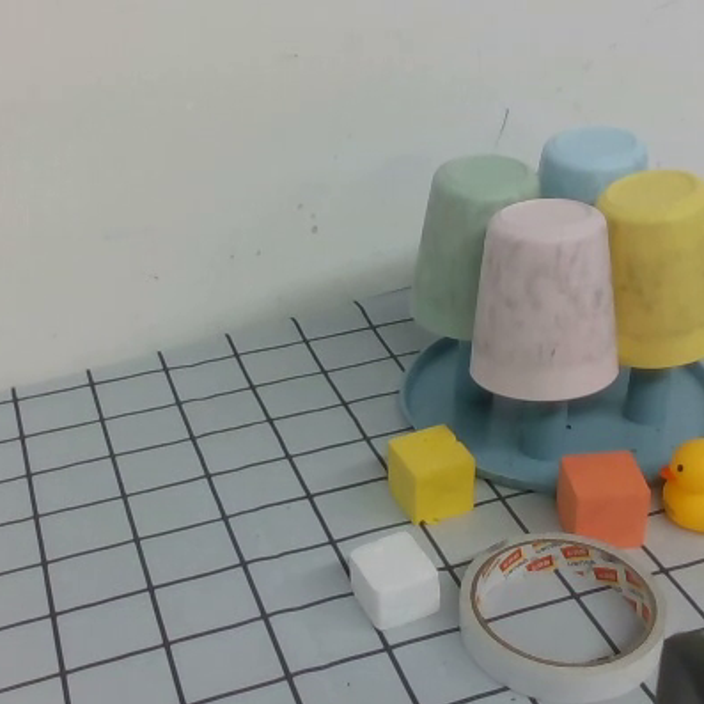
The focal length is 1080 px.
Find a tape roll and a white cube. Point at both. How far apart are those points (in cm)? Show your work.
Tape roll: at (538, 678), depth ≈ 45.6 cm
White cube: at (392, 571), depth ≈ 48.8 cm
Gap in the image plane ≈ 7.2 cm
Depth gap = 48.8 - 45.6 = 3.2 cm
Distance = √(gap in the image plane² + depth gap²) = √(7.2² + 3.2²) = 7.9 cm
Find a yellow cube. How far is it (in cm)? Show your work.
Location: (428, 461)
Edge pixels: (419, 430), (444, 517)
Size in the image = √((444 - 419)² + (517 - 430)²) = 91 px
Real size ≈ 4.6 cm
Distance = focal length × real size / size in the image = 1080 × 4.6 / 91 = 54.6 cm
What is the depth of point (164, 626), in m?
0.50
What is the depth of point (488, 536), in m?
0.54
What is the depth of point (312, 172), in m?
0.68
